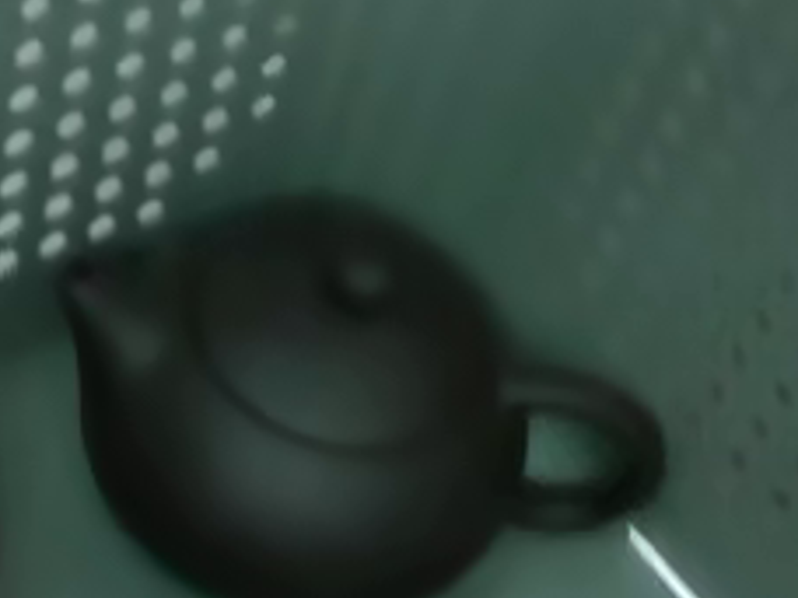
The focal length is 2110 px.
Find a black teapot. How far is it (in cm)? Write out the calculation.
Location: (313, 407)
Endpoints: (296, 196), (422, 597)
Apparent size = sqrt((422 - 296)**2 + (597 - 196)**2) = 420 px
Actual size ~ 7.8 cm
Distance from the camera = focal length * actual size / apparent size = 2110 * 7.8 / 420 = 39.2 cm
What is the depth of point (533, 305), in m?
0.413
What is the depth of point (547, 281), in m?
0.408
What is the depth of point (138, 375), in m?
0.366
